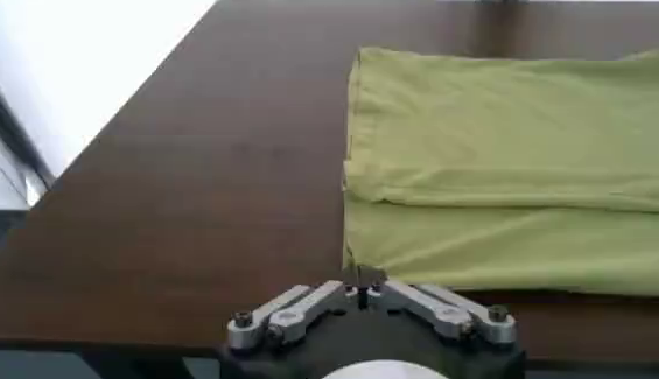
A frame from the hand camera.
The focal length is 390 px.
[request] Find the distance between the shirt at pixel (530, 142) and the camera. Round it.
[reply] 0.32 meters, roughly.
[request] What depth does the camera see the spot at (232, 140) at? Round it.
[reply] About 0.35 meters.
[request] Relative to the camera, is the spot at (645, 74) nearer than the spot at (472, 275)? Answer yes or no.
[reply] no
[request] How far is the shirt at pixel (530, 142) located from the spot at (645, 74)? Round it.
[reply] Just about 0.19 meters.
[request] More than 0.6 meters between the camera and the spot at (167, 102)? Answer yes or no.
[reply] no
